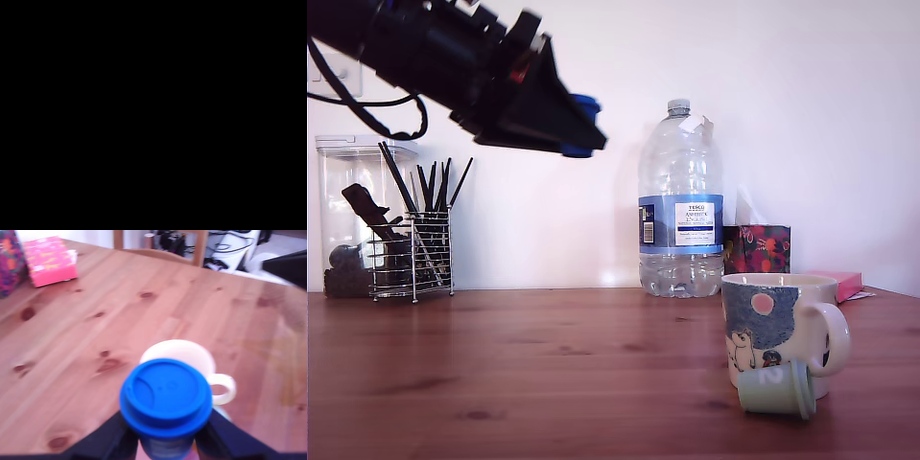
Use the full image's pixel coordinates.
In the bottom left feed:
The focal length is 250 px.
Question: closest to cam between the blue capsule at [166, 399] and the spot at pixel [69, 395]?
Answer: the blue capsule at [166, 399]

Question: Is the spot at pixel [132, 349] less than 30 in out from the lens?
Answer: yep

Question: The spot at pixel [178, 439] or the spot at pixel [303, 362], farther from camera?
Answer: the spot at pixel [303, 362]

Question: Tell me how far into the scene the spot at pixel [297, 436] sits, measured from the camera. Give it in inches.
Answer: 12.3 in

